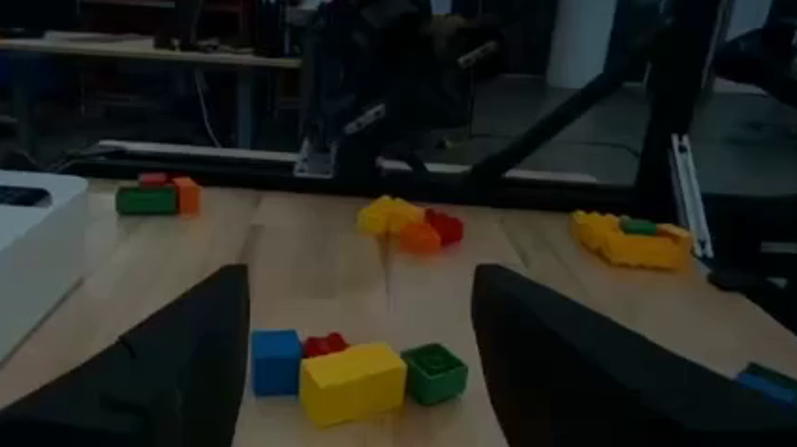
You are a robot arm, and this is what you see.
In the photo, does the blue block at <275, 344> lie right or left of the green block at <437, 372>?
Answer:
Left.
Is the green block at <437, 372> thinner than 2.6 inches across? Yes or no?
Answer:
Yes.
